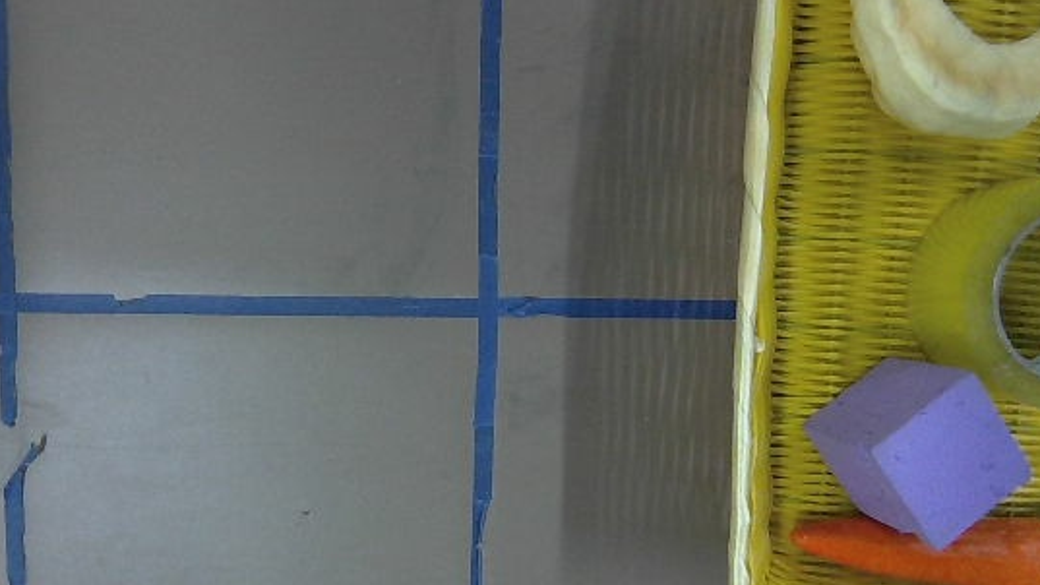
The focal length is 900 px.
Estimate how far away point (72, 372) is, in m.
0.46
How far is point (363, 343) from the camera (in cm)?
45.7
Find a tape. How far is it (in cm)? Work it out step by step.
Position in the image: (965, 250)
Opposite edges: (988, 188), (988, 386)
Apparent span = 386 - 188 = 198 px
Actual span ≈ 9.5 cm
Distance = focal length · actual span / apparent span = 900 · 9.5 / 198 = 43.2 cm
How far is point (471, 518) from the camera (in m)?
0.47
